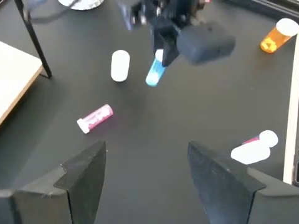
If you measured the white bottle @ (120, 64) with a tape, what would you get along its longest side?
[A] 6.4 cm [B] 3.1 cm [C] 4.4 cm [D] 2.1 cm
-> [A] 6.4 cm
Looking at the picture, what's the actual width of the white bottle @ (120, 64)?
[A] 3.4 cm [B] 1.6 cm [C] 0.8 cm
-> [A] 3.4 cm
